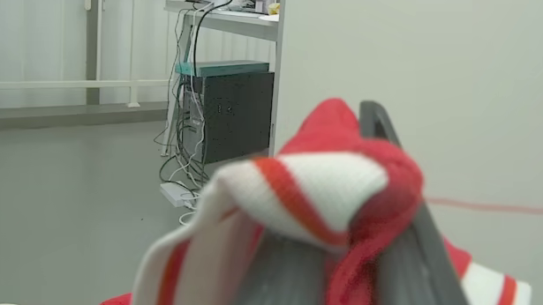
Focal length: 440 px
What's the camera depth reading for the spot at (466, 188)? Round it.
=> 0.67 metres
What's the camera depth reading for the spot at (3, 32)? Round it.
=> 2.30 metres
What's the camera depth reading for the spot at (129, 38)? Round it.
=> 2.52 metres
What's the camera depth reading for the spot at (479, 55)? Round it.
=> 0.62 metres
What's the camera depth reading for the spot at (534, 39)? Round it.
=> 0.54 metres
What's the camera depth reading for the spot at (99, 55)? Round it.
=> 2.48 metres
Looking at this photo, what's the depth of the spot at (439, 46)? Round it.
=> 0.69 metres
